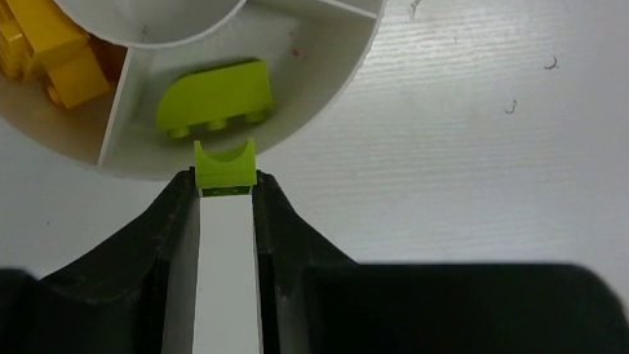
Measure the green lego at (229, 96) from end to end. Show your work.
True size: about 4.5 cm
Edges: (156, 111), (270, 88)
Apparent size = sqrt((270 - 156)^2 + (111 - 88)^2) = 116 px
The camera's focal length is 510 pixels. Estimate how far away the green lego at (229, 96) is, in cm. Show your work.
Depth = focal length * true size / apparent size = 510 * 4.5 / 116 = 19.8 cm
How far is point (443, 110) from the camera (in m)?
0.27
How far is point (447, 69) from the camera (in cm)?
26.5
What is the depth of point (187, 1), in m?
0.25
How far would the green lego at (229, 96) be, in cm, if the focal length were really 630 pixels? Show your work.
Depth = focal length * true size / apparent size = 630 * 4.5 / 116 = 24.4 cm
